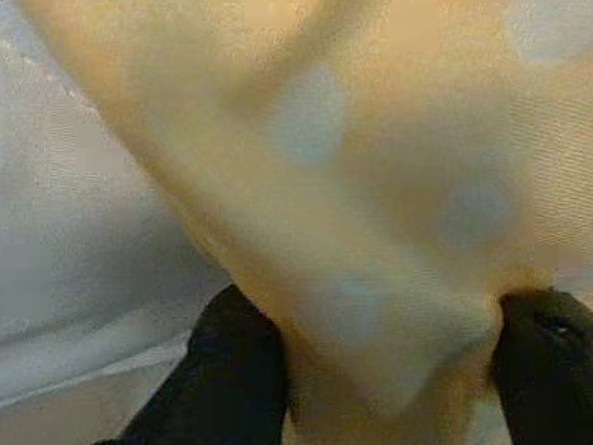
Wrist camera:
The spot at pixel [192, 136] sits 6.8cm from the camera.
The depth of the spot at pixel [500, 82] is 7.1cm.
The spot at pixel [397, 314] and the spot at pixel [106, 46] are 4.5cm apart.
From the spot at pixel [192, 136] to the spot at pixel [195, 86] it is 0.5cm.
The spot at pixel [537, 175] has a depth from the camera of 7.5cm.
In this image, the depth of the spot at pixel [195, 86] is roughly 6.5cm.
